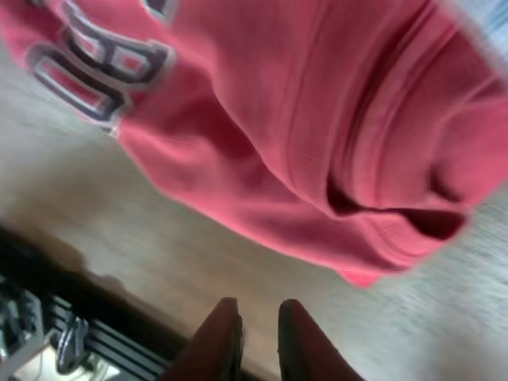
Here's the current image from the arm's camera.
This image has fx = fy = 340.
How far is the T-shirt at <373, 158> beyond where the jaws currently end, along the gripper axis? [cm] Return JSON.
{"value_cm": 3.4}
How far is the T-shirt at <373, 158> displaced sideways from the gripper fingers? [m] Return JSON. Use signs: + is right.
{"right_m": 0.037}
